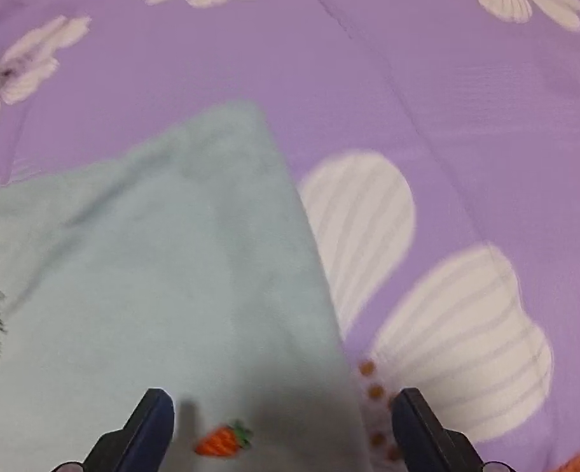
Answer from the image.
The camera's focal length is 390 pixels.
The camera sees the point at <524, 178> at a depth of 7.1 inches.
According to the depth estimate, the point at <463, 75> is 9.0 inches from the camera.
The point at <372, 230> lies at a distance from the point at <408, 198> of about 1.0 inches.
